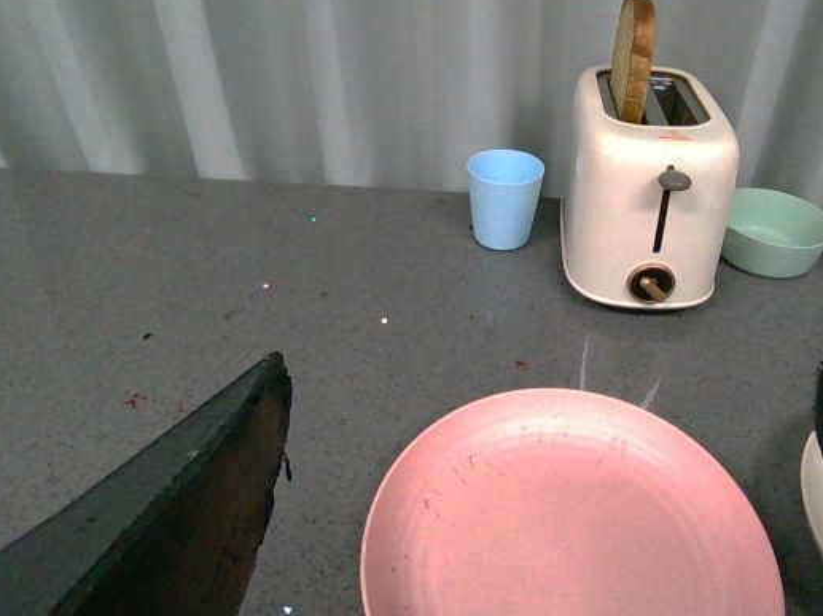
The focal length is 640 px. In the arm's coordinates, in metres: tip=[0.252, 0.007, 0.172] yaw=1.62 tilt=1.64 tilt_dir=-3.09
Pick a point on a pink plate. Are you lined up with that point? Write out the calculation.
Pink plate: at (572, 511)
Where the gripper would land if lowered straight down: below the image
Gap right in the image ≈ 0.048 m
Gap up in the image ≈ 0.202 m
Image right, in the arm's axes = (cos(yaw), sin(yaw)) = (cos(1.62), sin(1.62)) = (-0.049, 0.999)
Image up, in the arm's axes = (-sin(yaw), cos(yaw)) = (-0.999, -0.049)
Move = gap right · image right + gap up · image up = 0.048 · (-0.049, 0.999) + 0.202 · (-0.999, -0.049) = (-0.204, 0.038) m
Target = tip + move = (0.252, 0.007) + (-0.204, 0.038) = (0.048, 0.045) m
Length of the move = √((-0.204)² + 0.038²) = 0.208 m
Lined up (within 0.02 m)? 0.208 ≥ 0.02, so no
